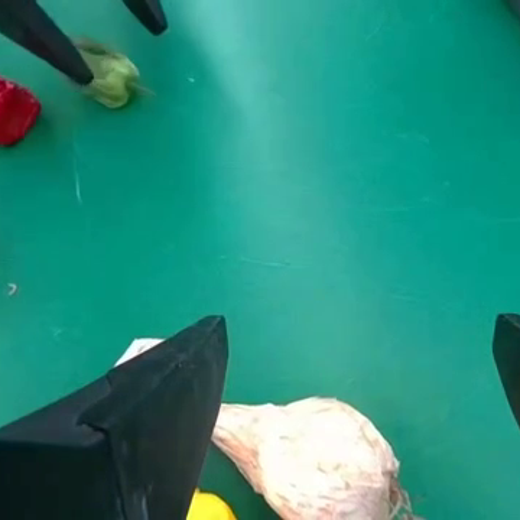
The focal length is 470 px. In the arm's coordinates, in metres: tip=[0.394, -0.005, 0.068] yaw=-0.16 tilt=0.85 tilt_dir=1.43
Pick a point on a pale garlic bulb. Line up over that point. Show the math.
Pale garlic bulb: at (314, 451)
Where the gripper would land: (344, 408)
Error right in the image ~ -0.011 m
Error up in the image ~ -0.020 m
Image right, in the arm's axes = (cos(yaw), sin(yaw)) = (cos(-0.16), sin(-0.16)) = (0.987, -0.159)
Image up, in the arm's axes = (-sin(yaw), cos(yaw)) = (0.159, 0.987)
Move = error right * image right + error up * image up = -0.011 * (0.987, -0.159) + (-0.020) * (0.159, 0.987) = (-0.014, -0.018) m
Goal = tip + move = (0.394, -0.005) + (-0.014, -0.018) = (0.380, -0.023) m
Length of the move = sqrt((-0.014)**2 + (-0.018)**2) = 0.023 m
Lined up to begin with (within 0.02 m)? 0.023 >= 0.02, so no
